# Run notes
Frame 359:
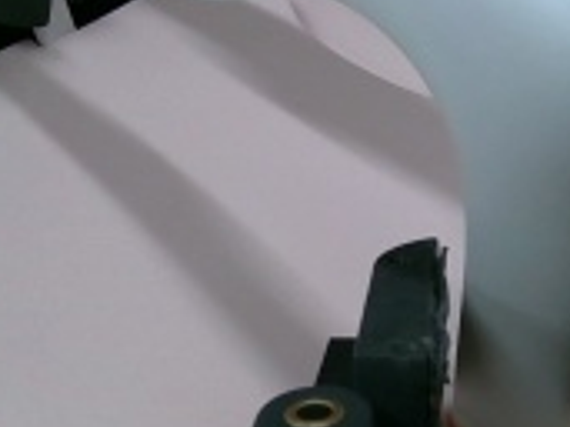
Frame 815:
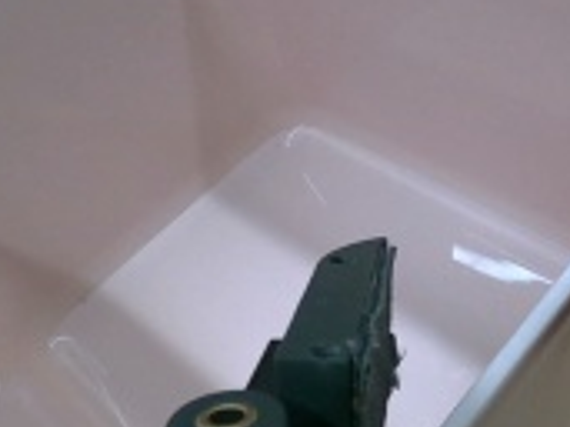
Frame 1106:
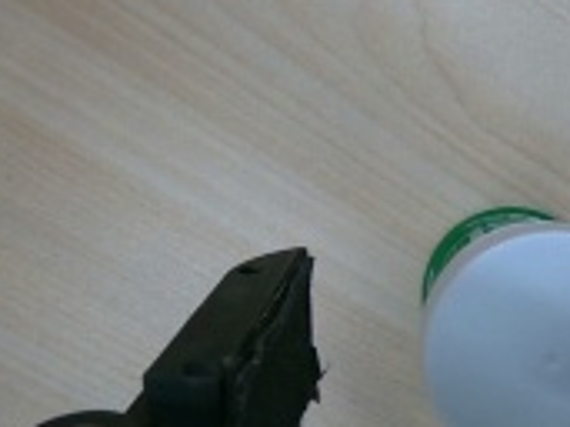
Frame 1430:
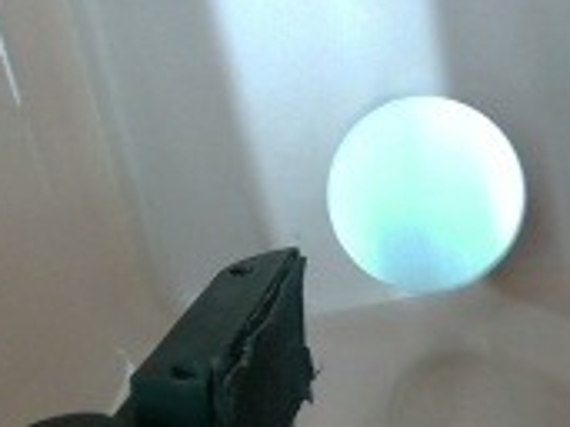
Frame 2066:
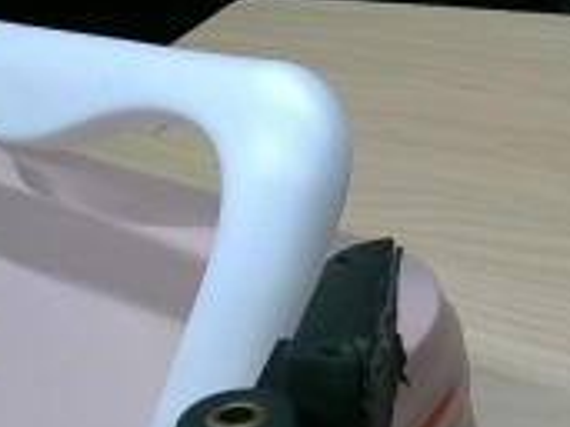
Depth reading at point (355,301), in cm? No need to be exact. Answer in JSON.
{"value_cm": 8}
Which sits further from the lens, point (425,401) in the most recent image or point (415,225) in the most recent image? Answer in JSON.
{"value": "point (415,225) in the most recent image"}
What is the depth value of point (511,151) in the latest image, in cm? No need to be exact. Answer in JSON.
{"value_cm": 43}
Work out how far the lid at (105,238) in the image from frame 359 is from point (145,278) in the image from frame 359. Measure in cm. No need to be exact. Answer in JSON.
{"value_cm": 2}
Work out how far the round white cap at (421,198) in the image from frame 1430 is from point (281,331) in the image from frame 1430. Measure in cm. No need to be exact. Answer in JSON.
{"value_cm": 6}
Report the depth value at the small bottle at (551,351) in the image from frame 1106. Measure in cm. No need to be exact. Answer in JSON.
{"value_cm": 10}
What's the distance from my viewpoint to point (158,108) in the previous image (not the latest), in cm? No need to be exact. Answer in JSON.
{"value_cm": 20}
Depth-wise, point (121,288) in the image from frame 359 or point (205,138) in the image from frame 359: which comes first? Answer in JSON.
{"value": "point (121,288) in the image from frame 359"}
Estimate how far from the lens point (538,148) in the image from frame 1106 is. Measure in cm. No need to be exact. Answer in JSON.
{"value_cm": 15}
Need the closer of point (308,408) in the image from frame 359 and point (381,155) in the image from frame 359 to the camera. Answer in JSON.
{"value": "point (308,408) in the image from frame 359"}
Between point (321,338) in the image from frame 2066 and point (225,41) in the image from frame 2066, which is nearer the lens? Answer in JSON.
{"value": "point (321,338) in the image from frame 2066"}
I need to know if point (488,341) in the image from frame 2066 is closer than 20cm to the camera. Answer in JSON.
{"value": false}
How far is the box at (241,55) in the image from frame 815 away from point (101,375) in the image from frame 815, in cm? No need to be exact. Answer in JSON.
{"value_cm": 13}
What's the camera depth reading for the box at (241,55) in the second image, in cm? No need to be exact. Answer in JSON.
{"value_cm": 29}
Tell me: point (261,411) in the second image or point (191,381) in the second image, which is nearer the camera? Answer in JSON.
{"value": "point (261,411) in the second image"}
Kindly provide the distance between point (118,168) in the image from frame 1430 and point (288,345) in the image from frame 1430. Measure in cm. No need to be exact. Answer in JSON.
{"value_cm": 12}
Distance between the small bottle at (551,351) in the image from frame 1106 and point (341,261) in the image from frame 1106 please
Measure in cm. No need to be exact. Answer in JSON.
{"value_cm": 7}
